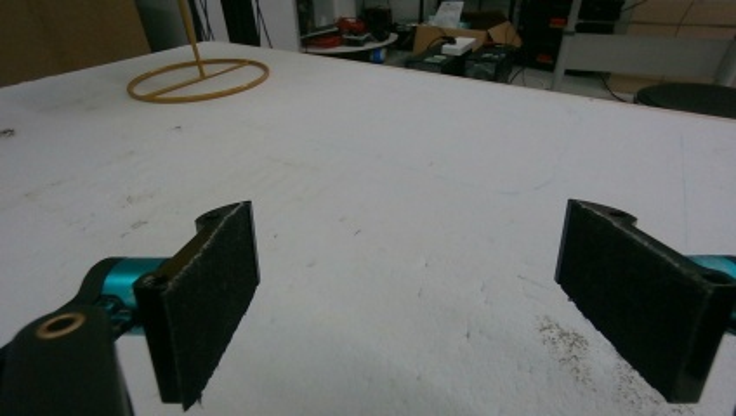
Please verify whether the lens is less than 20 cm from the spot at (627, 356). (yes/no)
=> yes
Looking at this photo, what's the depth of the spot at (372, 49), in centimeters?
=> 267.7 cm
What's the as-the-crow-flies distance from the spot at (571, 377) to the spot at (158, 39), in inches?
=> 99.9 in
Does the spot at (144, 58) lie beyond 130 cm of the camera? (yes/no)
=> no
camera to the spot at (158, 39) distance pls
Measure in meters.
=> 2.099 m
